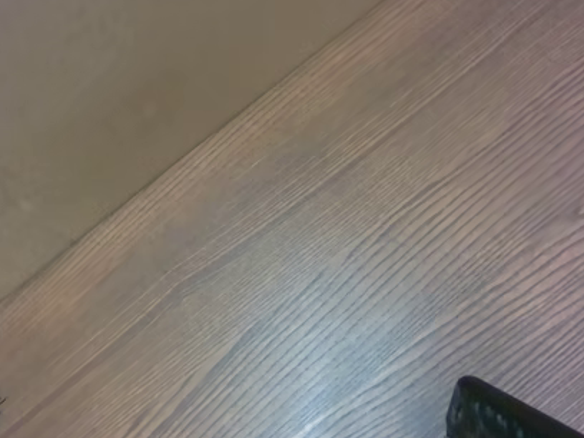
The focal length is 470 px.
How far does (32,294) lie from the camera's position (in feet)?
1.972

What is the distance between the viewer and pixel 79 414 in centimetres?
52.5

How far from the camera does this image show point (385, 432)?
1.552 feet

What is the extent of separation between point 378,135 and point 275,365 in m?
0.310

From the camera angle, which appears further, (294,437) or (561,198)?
(561,198)

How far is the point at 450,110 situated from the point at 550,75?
0.390 feet

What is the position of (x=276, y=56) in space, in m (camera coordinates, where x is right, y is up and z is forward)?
(-0.022, 0.219, 0.634)

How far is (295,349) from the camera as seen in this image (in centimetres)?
51.8

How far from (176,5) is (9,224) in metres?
0.326

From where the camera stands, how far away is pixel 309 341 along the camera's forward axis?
20.43 inches

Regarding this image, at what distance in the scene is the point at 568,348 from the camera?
0.480 meters

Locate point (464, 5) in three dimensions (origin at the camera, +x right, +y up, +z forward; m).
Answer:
(0.227, 0.286, 0.663)

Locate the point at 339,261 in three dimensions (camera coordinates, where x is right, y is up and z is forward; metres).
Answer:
(0.053, -0.049, 0.550)

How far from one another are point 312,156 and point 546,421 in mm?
545

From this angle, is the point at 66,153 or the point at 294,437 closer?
the point at 294,437

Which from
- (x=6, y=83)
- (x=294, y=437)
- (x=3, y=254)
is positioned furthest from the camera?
(x=3, y=254)

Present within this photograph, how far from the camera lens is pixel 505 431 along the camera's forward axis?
82mm

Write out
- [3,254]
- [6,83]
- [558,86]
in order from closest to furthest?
[6,83] → [3,254] → [558,86]

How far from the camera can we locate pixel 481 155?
574 millimetres

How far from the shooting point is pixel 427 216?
21.82 inches

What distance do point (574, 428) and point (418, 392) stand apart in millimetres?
132

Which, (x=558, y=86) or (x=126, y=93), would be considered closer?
(x=126, y=93)

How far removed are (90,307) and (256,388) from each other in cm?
24.6
